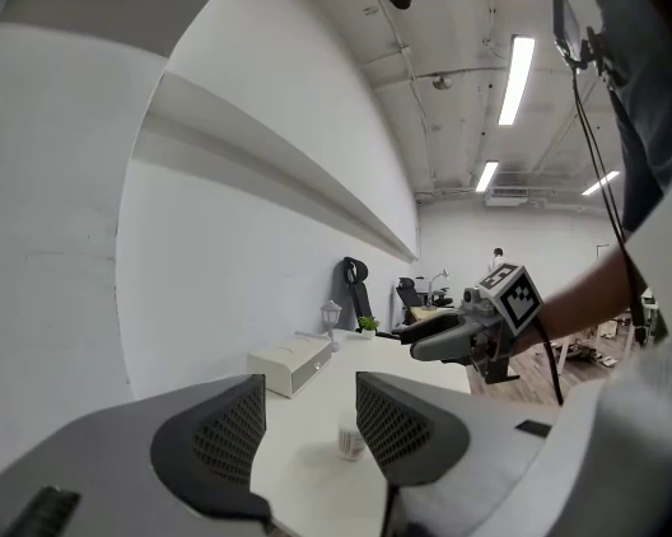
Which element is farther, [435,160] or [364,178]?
[435,160]

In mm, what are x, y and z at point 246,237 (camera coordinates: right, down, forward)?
(-307, -111, 613)

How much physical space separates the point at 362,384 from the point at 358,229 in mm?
1494

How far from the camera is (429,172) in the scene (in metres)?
3.507

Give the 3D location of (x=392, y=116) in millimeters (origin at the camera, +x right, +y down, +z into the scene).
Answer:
(805, -2034, 2195)

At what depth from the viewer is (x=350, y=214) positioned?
1410 mm

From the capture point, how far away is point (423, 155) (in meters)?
3.015

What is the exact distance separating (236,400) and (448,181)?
16.887ft

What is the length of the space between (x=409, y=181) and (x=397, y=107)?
1.811 meters

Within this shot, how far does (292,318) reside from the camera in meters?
0.827

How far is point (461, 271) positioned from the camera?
430.9cm

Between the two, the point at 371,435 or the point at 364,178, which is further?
the point at 364,178

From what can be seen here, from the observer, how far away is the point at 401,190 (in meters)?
2.625

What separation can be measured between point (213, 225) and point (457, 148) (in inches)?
158.23

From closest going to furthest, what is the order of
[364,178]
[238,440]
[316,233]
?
[238,440]
[316,233]
[364,178]

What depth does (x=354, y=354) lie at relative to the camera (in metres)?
0.683

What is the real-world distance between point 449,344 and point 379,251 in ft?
6.353

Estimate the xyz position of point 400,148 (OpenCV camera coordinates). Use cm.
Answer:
(109.8, -198.5, 287.8)

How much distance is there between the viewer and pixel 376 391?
3.57 inches

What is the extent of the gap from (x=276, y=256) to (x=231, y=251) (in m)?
0.212

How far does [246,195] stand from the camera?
0.608 meters

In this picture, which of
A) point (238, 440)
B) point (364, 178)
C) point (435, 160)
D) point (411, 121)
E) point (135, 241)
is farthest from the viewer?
point (435, 160)

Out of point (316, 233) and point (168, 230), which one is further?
point (316, 233)
